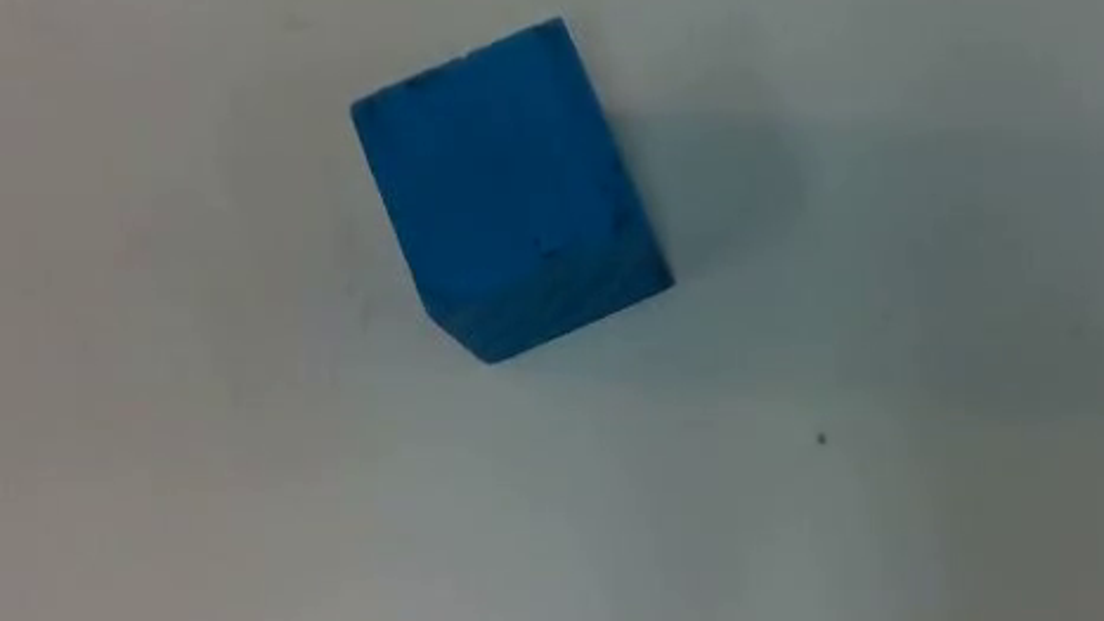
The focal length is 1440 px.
1. Determine the physical width of the block. I need it in cm.
In reality, the block is 4.9 centimeters wide.
2. What distance separates the block from the camera in cm?
From the look of it, the block is 29.6 centimeters from the camera.
